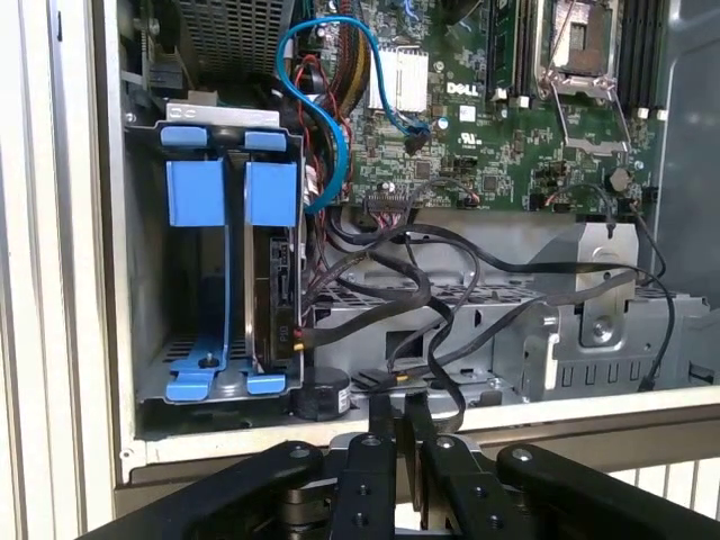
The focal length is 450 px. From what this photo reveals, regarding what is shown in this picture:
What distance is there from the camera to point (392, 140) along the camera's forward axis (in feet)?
1.098

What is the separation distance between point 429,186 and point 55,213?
0.268 meters

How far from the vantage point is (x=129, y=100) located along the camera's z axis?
0.569 ft

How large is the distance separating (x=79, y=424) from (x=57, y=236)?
0.446 ft

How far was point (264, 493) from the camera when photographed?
0.333 feet

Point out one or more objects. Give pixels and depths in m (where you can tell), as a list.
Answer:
- disk (276, 295): 0.197 m
- blue wire (336, 134)

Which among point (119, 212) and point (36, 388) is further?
point (36, 388)

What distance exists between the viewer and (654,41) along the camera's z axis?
0.376 metres

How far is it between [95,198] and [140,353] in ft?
0.564

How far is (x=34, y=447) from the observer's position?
0.313m

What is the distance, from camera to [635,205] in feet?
1.285

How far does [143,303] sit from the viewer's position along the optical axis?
0.676ft

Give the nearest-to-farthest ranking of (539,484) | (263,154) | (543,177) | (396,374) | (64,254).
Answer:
1. (539,484)
2. (263,154)
3. (396,374)
4. (64,254)
5. (543,177)

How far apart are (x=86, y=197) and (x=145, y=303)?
148 mm

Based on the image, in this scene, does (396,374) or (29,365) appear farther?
(29,365)

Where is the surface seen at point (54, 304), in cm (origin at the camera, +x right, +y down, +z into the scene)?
(-21.3, 2.0, 30.8)

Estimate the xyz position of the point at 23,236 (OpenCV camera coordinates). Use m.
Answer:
(-0.228, -0.027, 0.299)

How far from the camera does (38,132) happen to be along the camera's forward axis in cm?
29.5
